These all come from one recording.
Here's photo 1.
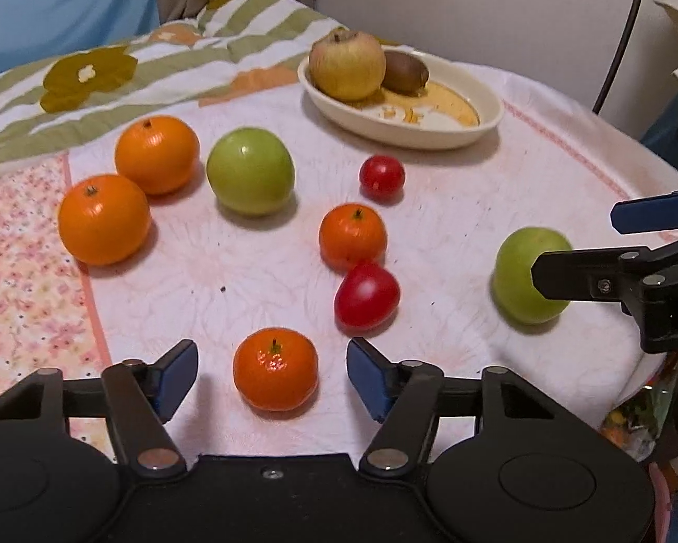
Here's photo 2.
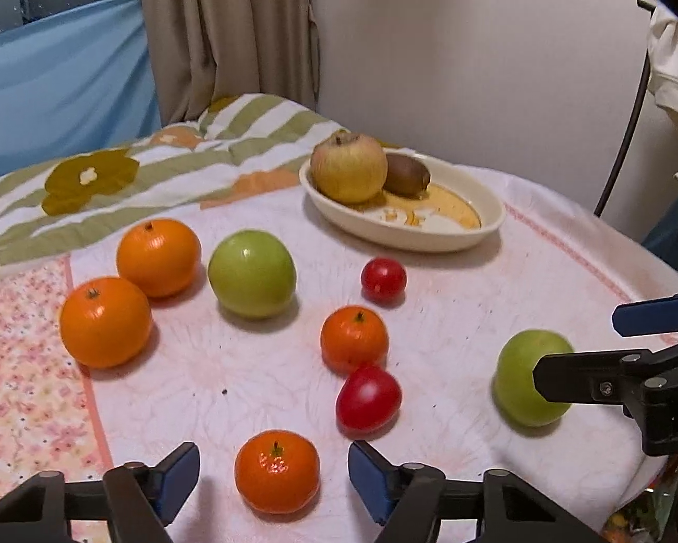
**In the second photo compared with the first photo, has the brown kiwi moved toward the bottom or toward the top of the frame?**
toward the bottom

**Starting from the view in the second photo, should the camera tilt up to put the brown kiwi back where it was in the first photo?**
no

